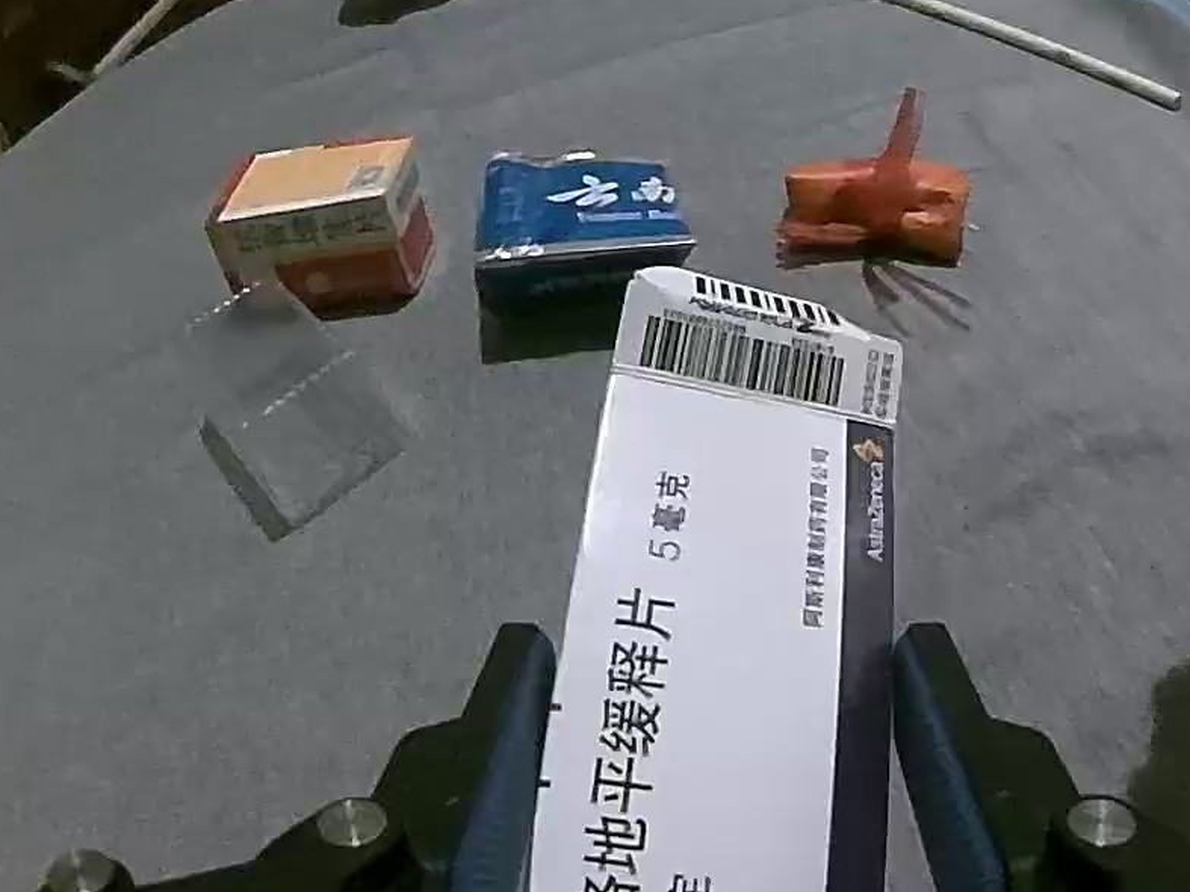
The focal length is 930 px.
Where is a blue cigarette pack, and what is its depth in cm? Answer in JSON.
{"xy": [578, 221], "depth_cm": 30.8}
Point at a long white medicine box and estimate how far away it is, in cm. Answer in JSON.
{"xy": [732, 705], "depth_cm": 11.6}
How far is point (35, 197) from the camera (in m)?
0.472
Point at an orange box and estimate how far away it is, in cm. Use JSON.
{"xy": [321, 229], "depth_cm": 32.8}
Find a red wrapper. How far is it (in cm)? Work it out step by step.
Position in the image: (876, 206)
Opposite edges: (787, 172), (967, 178)
Apparent size = √((967 − 787)² + (178 − 172)²) = 180 px
Actual size ≈ 6.8 cm
Depth = focal length × actual size ÷ apparent size = 930 × 6.8 ÷ 180 = 35.1 cm
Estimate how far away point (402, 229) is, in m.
0.337
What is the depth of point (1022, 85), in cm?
42.0
